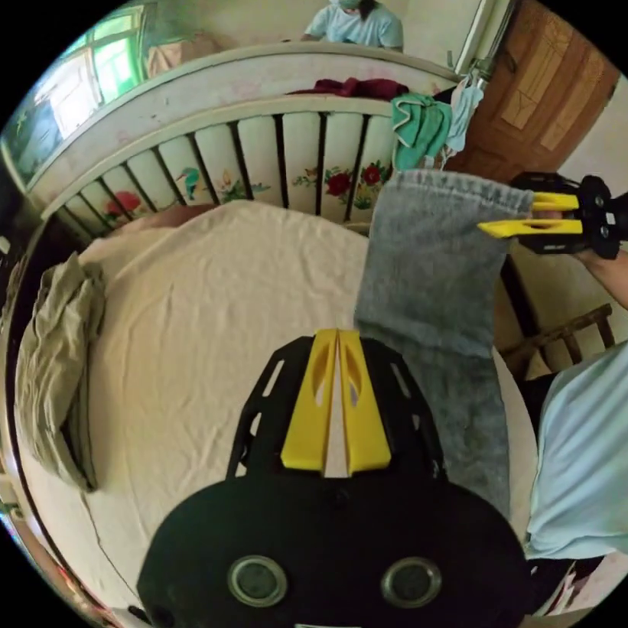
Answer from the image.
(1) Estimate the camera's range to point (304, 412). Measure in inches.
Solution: 2.9 inches.
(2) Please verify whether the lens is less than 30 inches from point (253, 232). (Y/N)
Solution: Y.
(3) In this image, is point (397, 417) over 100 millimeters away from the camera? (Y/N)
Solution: N.
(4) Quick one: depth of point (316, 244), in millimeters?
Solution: 334 millimeters.
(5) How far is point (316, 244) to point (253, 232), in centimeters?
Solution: 10.8 centimeters.
